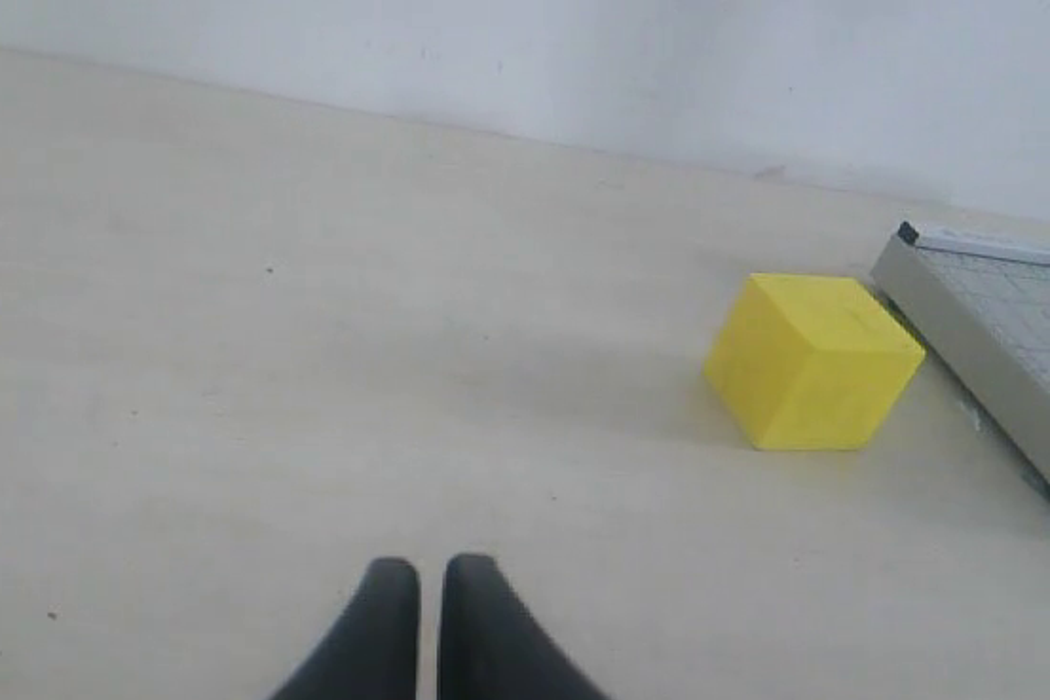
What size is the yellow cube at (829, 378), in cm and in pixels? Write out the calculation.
Actual size ≈ 8.3 cm
Endpoints: (731, 314), (884, 414)
Size in the image = √((884 − 731)² + (414 − 314)²) = 183 px
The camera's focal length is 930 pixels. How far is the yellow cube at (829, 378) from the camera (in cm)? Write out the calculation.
Depth = focal length × actual size / size in the image = 930 × 8.3 / 183 = 42.2 cm
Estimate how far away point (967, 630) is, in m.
0.372
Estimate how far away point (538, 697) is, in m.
0.081
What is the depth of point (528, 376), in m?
0.450
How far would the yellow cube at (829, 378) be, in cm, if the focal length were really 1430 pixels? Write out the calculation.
Depth = focal length × actual size / size in the image = 1430 × 8.3 / 183 = 64.9 cm
